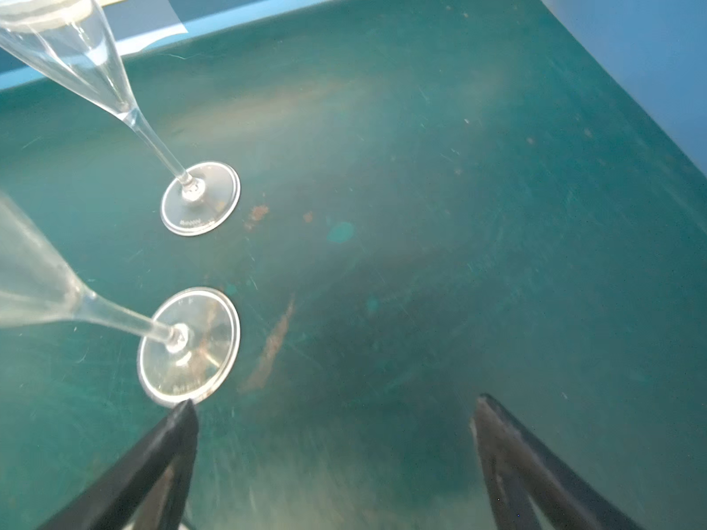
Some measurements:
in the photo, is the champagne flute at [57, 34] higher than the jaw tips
Yes.
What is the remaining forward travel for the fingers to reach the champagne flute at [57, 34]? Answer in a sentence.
Measured along the approach axis, the fingertips are short of the champagne flute at [57, 34] by 9.4cm.
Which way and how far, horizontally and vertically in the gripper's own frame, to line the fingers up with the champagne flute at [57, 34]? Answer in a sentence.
The alignment correction needed for the champagne flute at [57, 34] in the gripper's own frame is 11.8cm to the left and 10.5cm up.
